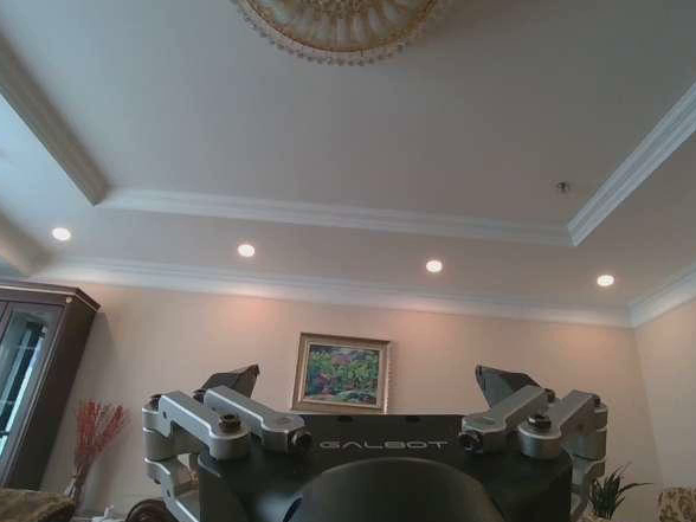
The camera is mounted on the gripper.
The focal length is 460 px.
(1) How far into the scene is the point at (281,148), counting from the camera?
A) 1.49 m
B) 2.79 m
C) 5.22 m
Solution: B) 2.79 m
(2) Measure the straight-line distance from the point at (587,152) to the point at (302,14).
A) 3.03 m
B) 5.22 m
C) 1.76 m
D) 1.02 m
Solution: C) 1.76 m
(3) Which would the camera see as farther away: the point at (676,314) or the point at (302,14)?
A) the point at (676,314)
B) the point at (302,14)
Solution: A) the point at (676,314)
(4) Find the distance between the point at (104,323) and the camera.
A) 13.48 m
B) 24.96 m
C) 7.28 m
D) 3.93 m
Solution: D) 3.93 m
